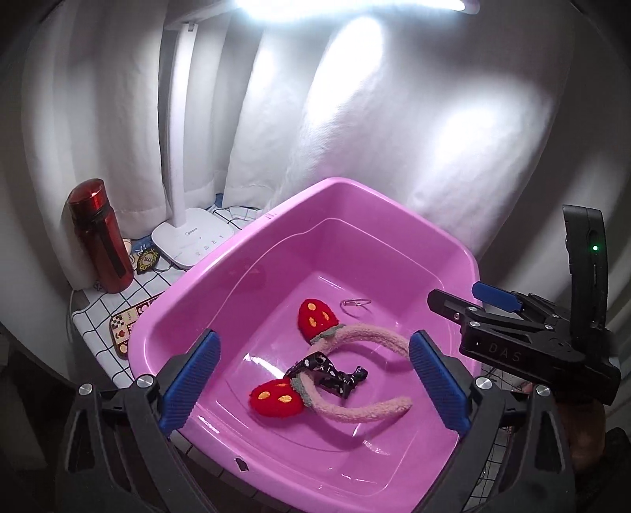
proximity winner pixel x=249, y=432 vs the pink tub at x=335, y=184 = Pixel x=249, y=432
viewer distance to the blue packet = No blue packet in this image
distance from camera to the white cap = Can't see any white cap
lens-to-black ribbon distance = 0.30 meters
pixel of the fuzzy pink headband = x=371, y=336
